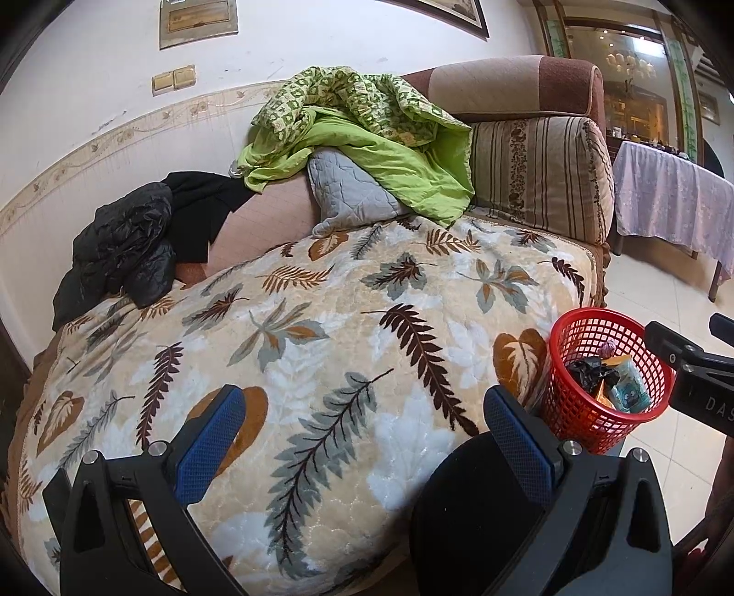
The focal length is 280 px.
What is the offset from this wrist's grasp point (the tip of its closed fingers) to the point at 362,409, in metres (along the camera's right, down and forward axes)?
(-0.003, 0.070, 0.142)

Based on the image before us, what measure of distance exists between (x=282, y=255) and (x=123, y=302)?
46.6 cm

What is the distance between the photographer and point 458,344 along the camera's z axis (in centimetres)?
33.5

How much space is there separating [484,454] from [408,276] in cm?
35.7

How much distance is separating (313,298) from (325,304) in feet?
0.099

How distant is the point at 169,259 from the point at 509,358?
30.69 inches

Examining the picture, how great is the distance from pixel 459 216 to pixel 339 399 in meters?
0.642

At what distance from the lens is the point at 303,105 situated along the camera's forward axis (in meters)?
0.767

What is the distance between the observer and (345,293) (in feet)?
1.590

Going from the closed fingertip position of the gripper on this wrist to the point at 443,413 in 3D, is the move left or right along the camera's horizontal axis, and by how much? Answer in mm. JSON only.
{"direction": "right", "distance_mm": 79}

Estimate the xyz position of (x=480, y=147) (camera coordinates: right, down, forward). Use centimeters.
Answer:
(36.0, -49.3, 72.9)

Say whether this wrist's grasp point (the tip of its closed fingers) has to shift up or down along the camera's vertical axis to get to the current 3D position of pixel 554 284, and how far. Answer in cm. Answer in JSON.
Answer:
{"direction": "up", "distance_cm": 7.2}

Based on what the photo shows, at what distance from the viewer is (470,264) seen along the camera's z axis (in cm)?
49.7

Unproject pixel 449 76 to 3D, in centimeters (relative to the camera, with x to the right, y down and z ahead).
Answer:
(29.2, -79.4, 70.4)

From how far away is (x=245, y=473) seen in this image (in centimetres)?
21.3

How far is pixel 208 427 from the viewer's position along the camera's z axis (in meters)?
0.077

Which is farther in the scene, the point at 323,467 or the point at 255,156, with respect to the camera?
the point at 255,156

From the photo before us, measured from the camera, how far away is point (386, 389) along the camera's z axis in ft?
0.956

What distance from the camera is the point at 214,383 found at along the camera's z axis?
33.2 centimetres

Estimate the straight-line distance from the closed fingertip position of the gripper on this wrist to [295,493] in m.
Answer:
0.159

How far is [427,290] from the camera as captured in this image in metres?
0.447

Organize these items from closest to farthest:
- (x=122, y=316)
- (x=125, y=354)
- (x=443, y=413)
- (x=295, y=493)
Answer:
(x=295, y=493) → (x=443, y=413) → (x=125, y=354) → (x=122, y=316)

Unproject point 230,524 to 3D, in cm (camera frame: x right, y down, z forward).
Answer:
(-11.7, 19.0, 16.9)

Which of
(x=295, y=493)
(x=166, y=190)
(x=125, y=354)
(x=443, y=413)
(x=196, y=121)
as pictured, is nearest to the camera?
(x=295, y=493)

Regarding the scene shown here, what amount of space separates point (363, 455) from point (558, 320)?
30.7 centimetres

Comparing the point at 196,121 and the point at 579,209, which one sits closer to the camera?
the point at 579,209

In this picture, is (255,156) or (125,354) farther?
(255,156)
